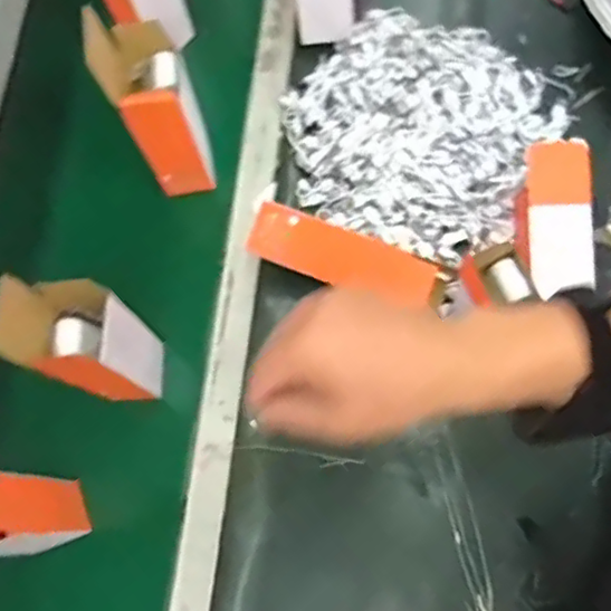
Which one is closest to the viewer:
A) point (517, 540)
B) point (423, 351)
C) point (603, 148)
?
point (423, 351)

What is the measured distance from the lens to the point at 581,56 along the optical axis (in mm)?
826

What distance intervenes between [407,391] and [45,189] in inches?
23.59

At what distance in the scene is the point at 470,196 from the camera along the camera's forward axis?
760mm

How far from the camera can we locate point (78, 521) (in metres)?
0.693

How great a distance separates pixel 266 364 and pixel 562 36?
67.6cm

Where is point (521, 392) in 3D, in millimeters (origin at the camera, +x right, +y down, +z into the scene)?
(122, 50, 376)

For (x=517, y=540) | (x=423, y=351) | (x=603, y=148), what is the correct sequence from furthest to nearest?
(x=603, y=148), (x=517, y=540), (x=423, y=351)

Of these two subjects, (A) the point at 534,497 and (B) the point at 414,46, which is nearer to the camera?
(A) the point at 534,497

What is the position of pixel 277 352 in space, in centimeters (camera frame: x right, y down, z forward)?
(-1.6, 2.8, 39.6)

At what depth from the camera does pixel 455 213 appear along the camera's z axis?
2.511ft

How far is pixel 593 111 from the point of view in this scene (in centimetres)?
81.0

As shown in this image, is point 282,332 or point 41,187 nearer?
point 282,332

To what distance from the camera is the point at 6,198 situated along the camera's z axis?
80.6cm

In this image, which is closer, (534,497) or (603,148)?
(534,497)

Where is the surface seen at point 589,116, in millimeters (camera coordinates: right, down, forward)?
(339, -223, 809)

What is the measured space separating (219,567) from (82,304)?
30.5cm

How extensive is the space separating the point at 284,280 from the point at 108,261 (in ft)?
0.787

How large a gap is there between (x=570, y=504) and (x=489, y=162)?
0.379 meters

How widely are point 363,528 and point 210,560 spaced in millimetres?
169

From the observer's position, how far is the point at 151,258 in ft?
2.903

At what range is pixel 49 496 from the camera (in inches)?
25.25

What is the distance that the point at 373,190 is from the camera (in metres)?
0.767
